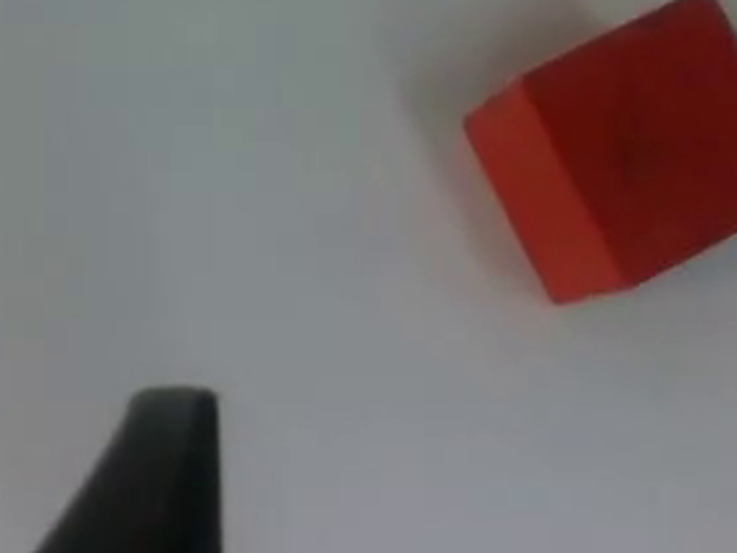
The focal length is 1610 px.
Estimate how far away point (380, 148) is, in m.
0.375
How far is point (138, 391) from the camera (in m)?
0.352
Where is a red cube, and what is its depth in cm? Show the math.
Position in the image: (643, 143)
Opposite edges: (582, 45), (692, 255)
Span in the image = √((692 − 582)² + (255 − 45)²) = 237 px
Physical span ≈ 4.8 cm
Distance = focal length × physical span ÷ span in the image = 1610 × 4.8 ÷ 237 = 32.6 cm
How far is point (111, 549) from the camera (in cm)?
9.1
